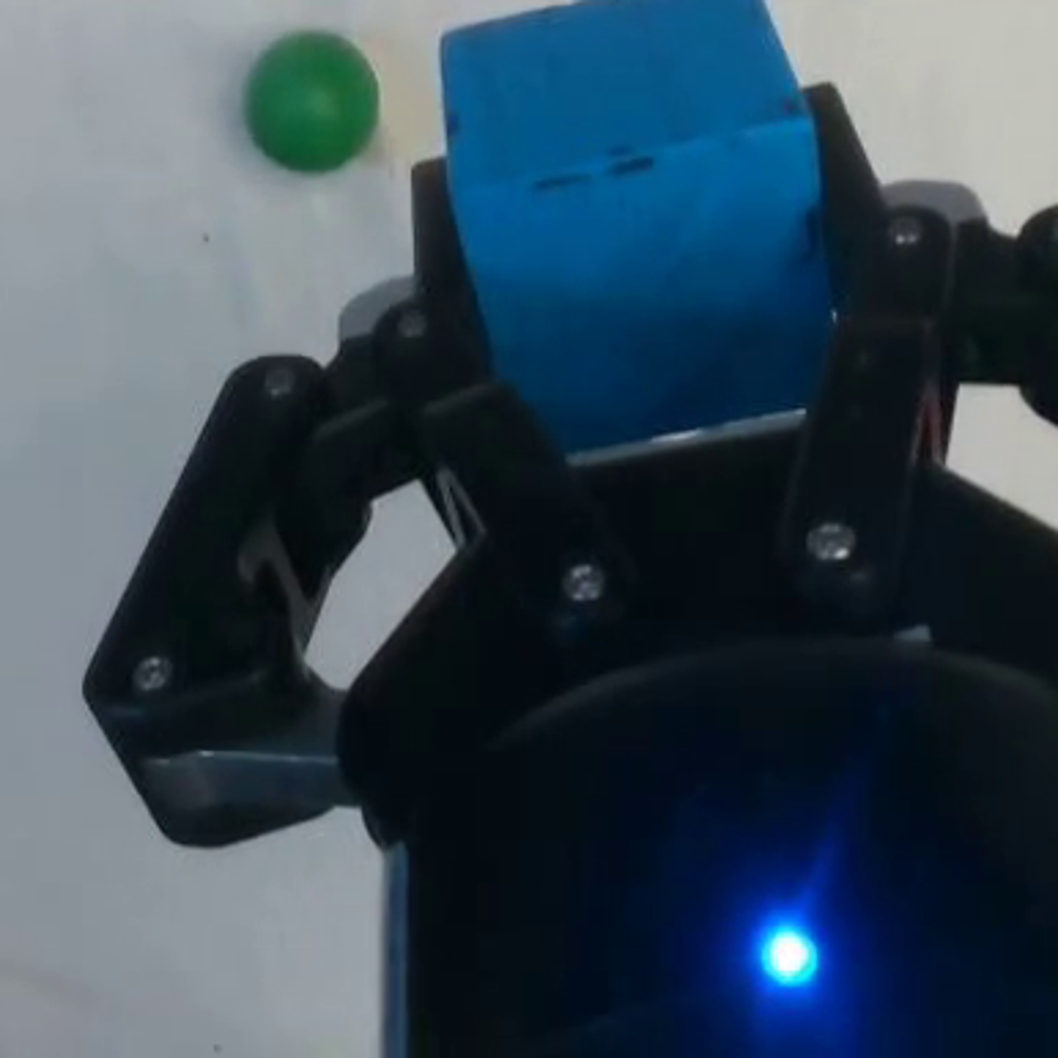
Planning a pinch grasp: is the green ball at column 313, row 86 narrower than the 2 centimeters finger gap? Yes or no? no
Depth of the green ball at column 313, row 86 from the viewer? 50.9 centimeters
